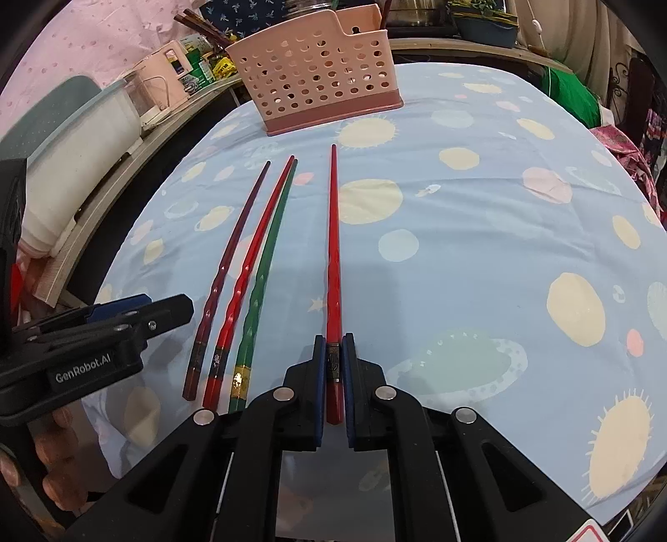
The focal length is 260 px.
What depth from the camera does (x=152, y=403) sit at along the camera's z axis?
0.139 metres

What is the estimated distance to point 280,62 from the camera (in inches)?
8.41

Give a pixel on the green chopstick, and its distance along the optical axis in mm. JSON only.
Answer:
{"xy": [261, 288], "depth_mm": 165}

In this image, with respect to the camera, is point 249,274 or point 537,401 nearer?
point 537,401

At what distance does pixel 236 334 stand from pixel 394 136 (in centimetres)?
22.3

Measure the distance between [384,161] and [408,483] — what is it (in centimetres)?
21.9

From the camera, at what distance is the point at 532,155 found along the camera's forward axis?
16.4 centimetres

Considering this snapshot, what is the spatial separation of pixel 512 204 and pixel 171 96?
0.931m

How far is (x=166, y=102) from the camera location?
54.4 centimetres

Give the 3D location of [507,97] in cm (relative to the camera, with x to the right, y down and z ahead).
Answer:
(24.5, -26.0, 23.6)

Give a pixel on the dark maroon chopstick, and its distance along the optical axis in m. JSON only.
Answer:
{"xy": [224, 264], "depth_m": 0.187}

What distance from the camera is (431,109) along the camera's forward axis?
0.240 meters

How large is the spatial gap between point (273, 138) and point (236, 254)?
19.3cm

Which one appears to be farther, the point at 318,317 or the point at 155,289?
the point at 155,289

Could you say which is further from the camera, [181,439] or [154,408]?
[154,408]

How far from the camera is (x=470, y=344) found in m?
0.112

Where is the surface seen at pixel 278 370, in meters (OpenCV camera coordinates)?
(-0.031, 0.049, 0.132)

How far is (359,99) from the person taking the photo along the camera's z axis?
256 millimetres

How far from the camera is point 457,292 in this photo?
5.03 inches
